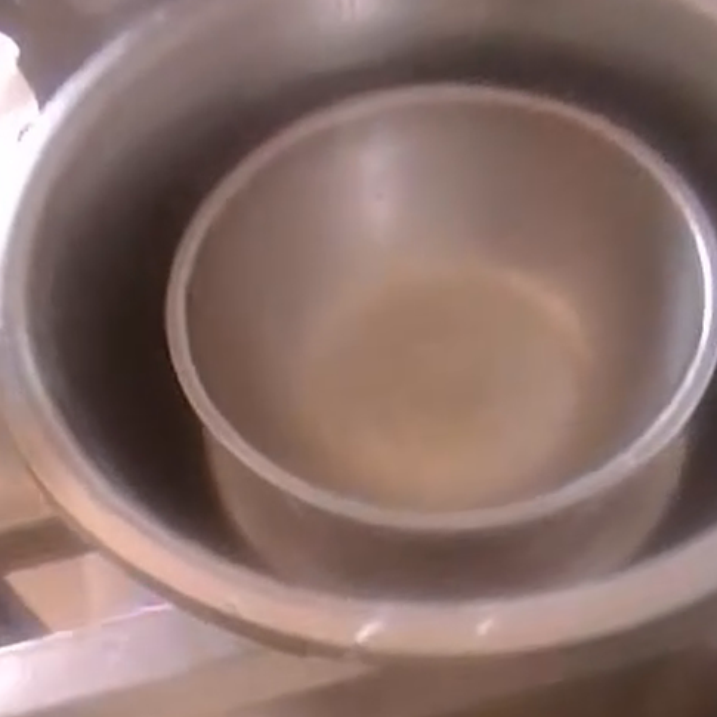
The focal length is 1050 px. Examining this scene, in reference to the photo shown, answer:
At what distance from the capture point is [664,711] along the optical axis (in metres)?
0.581

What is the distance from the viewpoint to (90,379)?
450 millimetres

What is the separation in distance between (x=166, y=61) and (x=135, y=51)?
19mm

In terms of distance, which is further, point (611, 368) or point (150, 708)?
point (611, 368)

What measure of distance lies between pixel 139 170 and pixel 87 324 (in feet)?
0.269

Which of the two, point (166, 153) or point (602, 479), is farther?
point (166, 153)

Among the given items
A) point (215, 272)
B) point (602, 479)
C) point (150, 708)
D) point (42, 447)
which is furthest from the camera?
point (215, 272)

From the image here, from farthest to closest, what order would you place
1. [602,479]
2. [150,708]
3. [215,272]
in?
[215,272], [150,708], [602,479]

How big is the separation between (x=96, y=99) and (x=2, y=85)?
0.167 metres

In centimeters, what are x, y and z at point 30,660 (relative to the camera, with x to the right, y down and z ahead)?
(-14.0, 12.9, 43.9)

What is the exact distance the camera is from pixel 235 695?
0.424 meters

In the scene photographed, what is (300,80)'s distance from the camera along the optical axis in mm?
526

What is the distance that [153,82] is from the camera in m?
0.471

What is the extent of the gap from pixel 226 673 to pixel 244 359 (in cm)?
14.2

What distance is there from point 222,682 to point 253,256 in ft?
0.620

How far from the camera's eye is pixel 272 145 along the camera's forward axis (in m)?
0.492

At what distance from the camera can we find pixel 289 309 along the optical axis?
1.596ft

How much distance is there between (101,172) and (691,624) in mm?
317

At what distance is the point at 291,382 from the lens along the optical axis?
487 millimetres

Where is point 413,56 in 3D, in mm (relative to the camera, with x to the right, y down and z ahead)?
(26, -144, 522)

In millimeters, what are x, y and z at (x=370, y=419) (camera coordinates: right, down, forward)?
(5, 29, 489)

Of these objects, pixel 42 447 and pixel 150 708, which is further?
pixel 150 708

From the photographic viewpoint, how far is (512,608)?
0.297m
